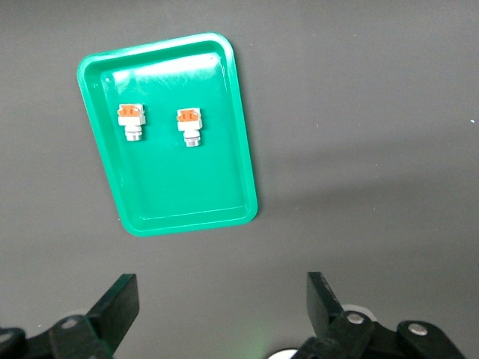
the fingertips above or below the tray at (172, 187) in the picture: below
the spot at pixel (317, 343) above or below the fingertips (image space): below
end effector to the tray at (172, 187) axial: 396 millimetres
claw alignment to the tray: left: 123 millimetres, up: 19 millimetres
